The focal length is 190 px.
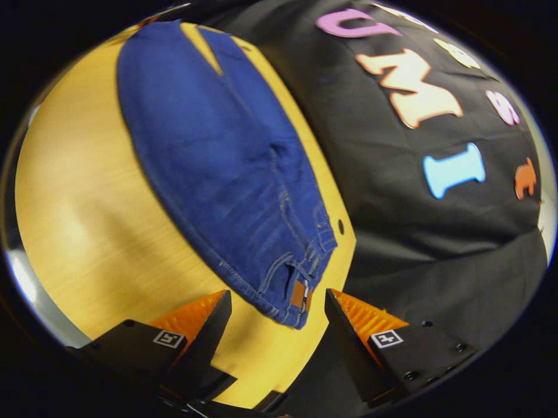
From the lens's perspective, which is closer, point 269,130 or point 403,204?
point 269,130

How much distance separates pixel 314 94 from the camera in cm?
51.6

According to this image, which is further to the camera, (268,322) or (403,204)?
(403,204)

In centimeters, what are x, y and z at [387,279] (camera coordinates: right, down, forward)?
(49.1, 36.0, 68.3)

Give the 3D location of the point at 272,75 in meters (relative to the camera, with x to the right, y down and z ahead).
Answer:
(-0.025, -0.521, 0.483)

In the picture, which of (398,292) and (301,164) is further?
(398,292)

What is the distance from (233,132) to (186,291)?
0.242 m

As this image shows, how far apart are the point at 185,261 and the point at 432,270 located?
93.0 centimetres

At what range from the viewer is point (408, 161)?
1.566 feet

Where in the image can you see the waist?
[292, 290]

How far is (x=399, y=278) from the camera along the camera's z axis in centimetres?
65.3

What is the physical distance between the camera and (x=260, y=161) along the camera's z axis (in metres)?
0.294

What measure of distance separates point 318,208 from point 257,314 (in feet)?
1.002

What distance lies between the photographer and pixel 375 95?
42.9cm

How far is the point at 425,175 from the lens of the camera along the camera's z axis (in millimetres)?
469

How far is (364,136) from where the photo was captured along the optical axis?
511mm

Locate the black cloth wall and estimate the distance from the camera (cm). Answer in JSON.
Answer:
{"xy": [419, 232], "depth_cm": 59.3}

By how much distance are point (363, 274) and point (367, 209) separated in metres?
0.375

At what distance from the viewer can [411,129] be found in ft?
1.387
